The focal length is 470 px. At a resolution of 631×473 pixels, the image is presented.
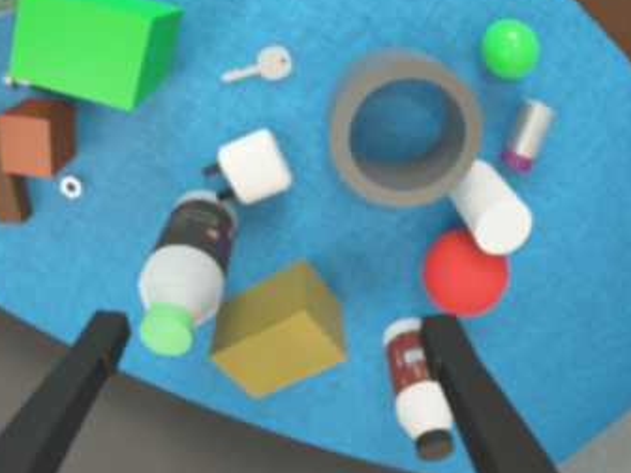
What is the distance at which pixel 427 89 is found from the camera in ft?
1.03

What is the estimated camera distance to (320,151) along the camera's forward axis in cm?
33.7

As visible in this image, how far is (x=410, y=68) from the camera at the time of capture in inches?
10.23

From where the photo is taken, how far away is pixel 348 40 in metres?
0.29

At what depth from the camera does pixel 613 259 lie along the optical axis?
0.40 metres

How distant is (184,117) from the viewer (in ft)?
1.05

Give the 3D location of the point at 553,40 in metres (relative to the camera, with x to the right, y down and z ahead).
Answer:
(0.177, -0.143, 0.293)

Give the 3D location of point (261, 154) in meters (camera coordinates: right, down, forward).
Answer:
(-0.036, -0.055, 0.312)

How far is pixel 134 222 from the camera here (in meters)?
0.36

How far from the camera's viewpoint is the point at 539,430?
54.8 cm

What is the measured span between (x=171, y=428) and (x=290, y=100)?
592 mm

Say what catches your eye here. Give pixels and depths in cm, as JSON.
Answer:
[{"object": "box", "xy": [278, 331], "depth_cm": 33.6}, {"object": "block", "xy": [94, 44], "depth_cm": 22.1}, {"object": "cylinder", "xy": [491, 209], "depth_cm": 28.7}, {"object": "key", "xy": [265, 64], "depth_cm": 29.8}, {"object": "charger", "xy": [250, 167], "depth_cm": 31.6}, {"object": "bottle", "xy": [186, 271], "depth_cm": 26.8}]
